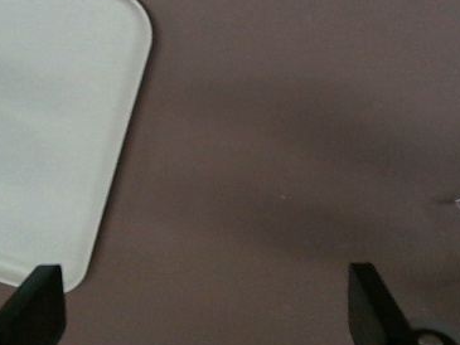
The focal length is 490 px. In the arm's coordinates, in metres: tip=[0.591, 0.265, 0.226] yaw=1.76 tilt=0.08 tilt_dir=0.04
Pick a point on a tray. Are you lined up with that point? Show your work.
Tray: at (19, 113)
Where the gripper would land: (231, 107)
Offset right in the image ≈ -0.171 m
Offset up in the image ≈ -0.003 m
Image right, in the arm's axes = (cos(yaw), sin(yaw)) = (cos(1.76), sin(1.76)) = (-0.188, 0.982)
Image up, in the arm's axes = (-sin(yaw), cos(yaw)) = (-0.982, -0.188)
Move = offset right × image right + offset up × image up = -0.171 × (-0.188, 0.982) + (-0.003) × (-0.982, -0.188) = (0.035, -0.167) m
Target = tip + move = (0.591, 0.265) + (0.035, -0.167) = (0.626, 0.098) m
Length of the move = √(0.035² + (-0.167)²) = 0.171 m
Lined up (within 0.02 m)? 0.171 ≥ 0.02, so no
